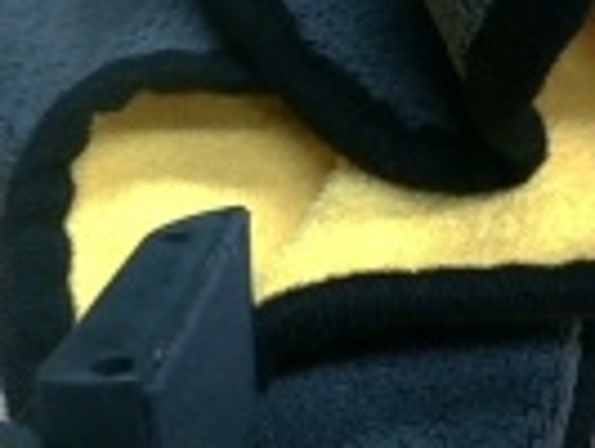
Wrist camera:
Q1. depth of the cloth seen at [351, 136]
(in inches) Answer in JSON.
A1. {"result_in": 5.8}

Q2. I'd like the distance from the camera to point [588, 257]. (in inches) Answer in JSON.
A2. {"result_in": 5.7}

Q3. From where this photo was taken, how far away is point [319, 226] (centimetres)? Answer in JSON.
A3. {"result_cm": 14.6}

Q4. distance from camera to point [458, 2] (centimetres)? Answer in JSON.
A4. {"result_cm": 13.6}

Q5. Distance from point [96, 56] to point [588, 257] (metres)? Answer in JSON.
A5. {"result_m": 0.080}

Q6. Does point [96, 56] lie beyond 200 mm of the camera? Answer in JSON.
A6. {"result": false}

